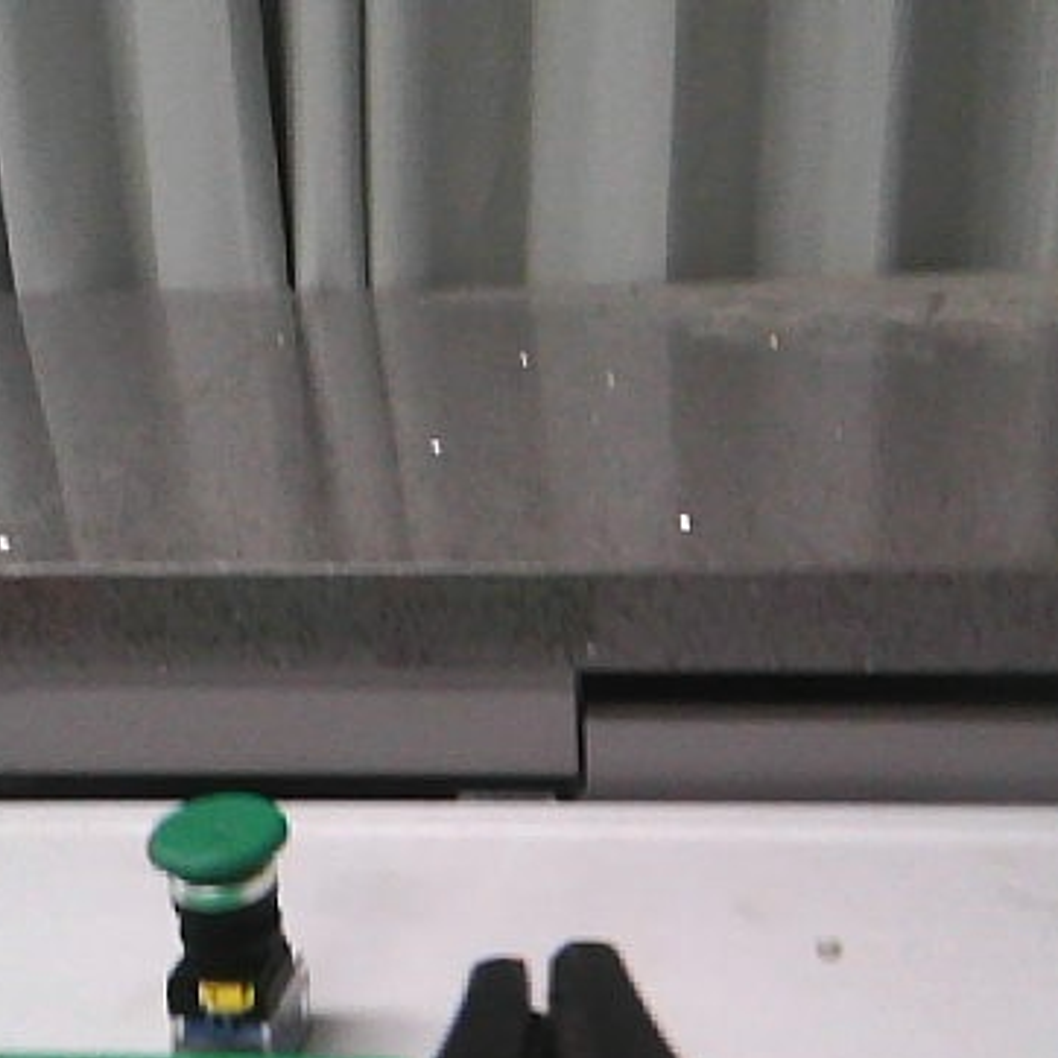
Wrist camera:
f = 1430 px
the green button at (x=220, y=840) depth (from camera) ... 39 cm.
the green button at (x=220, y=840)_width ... 4 cm.
